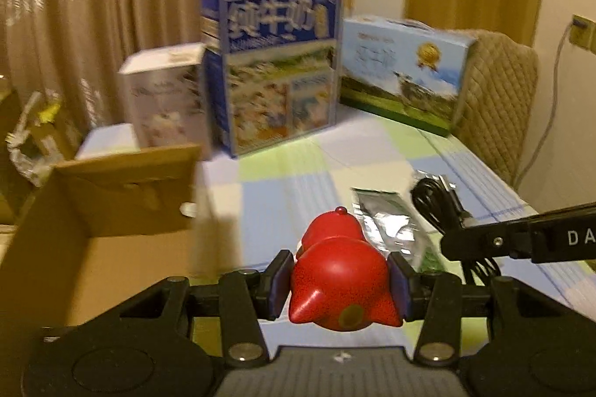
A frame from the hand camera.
### hey which is further back, the red toy or the cardboard box at pixel column 105, row 230
The cardboard box

### The red toy width? Answer in centimeters. Spell it out.
Four centimetres

